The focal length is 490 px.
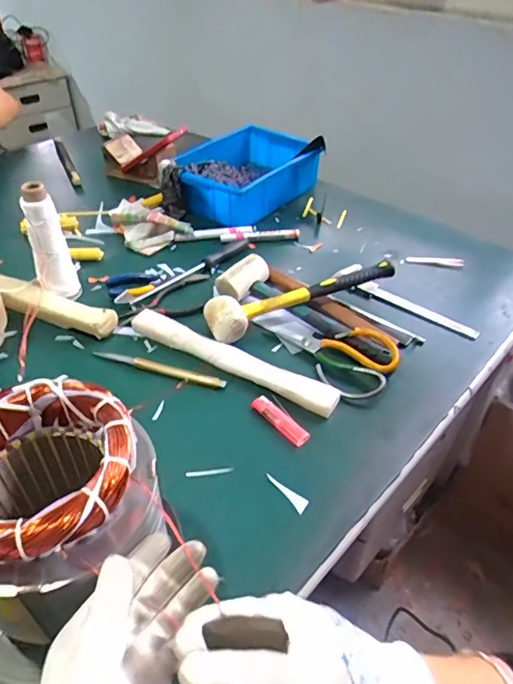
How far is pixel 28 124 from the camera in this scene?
7.743 feet

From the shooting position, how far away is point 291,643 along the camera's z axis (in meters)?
0.278

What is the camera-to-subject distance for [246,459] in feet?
1.733

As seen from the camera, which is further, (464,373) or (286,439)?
(464,373)

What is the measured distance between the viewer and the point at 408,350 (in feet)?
2.211

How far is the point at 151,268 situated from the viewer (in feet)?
2.643

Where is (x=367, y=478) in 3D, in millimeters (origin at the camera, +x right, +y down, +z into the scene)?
(118, 146, 519)

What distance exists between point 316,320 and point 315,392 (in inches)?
5.26

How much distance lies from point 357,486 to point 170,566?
0.248m

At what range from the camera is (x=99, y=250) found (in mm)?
820

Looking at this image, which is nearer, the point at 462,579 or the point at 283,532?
the point at 283,532

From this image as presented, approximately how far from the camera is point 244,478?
20.22 inches

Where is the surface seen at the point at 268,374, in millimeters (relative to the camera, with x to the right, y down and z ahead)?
(15, 41, 606)

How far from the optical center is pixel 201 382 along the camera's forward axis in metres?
0.608

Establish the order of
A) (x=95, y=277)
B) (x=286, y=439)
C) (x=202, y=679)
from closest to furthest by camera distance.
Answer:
(x=202, y=679)
(x=286, y=439)
(x=95, y=277)

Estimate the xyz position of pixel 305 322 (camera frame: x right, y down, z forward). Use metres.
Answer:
(0.070, -0.027, 0.696)

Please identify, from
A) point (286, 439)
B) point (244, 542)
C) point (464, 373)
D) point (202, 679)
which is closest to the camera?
point (202, 679)

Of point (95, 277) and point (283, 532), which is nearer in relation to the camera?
point (283, 532)

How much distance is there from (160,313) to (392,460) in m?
0.376

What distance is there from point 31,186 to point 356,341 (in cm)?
47.6

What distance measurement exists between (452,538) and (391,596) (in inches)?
8.78

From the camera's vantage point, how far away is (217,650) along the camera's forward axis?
27.0 cm

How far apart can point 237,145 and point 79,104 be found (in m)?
1.849
